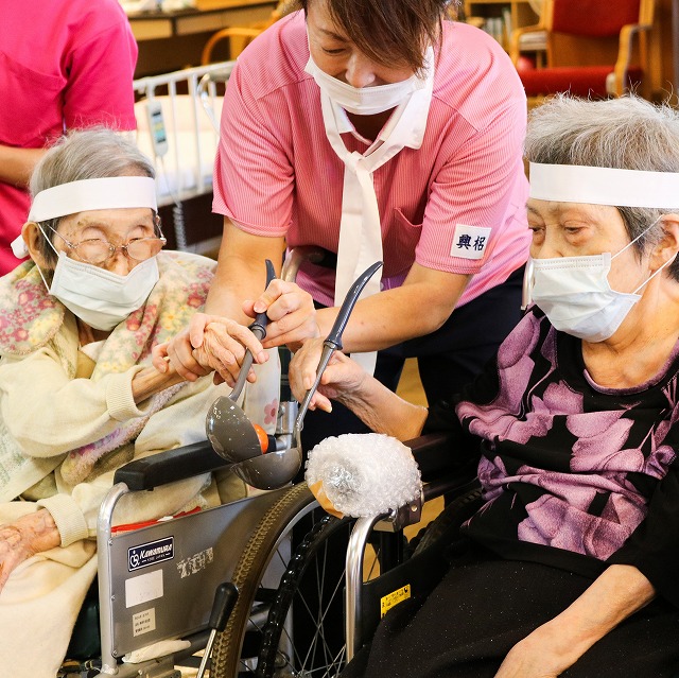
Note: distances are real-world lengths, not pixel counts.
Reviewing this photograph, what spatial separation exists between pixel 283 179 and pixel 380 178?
0.58 feet

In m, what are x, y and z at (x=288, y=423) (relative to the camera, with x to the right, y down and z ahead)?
(-0.08, 0.13, 1.70)

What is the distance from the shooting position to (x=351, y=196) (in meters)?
1.97

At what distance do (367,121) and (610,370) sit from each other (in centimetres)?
62

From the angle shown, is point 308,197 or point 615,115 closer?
point 615,115

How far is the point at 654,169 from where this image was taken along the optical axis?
161 centimetres

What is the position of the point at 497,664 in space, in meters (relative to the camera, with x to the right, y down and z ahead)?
(0.21, 0.43, 1.47)

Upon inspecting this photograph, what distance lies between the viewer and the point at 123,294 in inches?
78.5

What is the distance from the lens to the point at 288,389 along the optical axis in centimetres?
219

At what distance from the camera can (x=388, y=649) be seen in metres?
1.54

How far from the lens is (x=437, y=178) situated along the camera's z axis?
194cm

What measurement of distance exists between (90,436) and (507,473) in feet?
2.36

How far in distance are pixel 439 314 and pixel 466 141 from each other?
0.99 feet

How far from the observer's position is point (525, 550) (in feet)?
5.29

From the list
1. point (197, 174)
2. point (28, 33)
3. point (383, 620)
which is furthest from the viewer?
point (197, 174)

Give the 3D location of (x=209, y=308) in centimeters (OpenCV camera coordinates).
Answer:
(-23, -5, 197)

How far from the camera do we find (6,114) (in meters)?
2.40

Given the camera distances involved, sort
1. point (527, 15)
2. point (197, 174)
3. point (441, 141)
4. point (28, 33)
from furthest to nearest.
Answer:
1. point (527, 15)
2. point (197, 174)
3. point (28, 33)
4. point (441, 141)

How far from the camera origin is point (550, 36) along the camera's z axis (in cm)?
704

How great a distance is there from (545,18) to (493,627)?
19.8 ft

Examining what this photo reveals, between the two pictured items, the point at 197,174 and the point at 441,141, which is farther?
the point at 197,174

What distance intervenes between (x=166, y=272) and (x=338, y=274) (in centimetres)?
34
